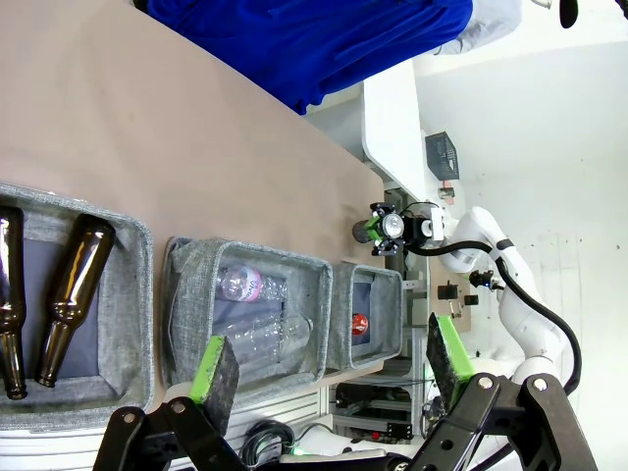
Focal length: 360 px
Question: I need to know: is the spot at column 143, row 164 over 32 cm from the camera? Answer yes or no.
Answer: yes

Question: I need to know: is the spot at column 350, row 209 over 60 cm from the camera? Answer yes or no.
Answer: yes

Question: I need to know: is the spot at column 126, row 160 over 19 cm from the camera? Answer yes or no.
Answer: yes

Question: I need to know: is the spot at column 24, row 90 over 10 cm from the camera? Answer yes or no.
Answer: yes

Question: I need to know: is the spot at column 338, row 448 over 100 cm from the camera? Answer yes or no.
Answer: no

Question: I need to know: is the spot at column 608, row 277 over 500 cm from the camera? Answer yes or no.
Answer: no

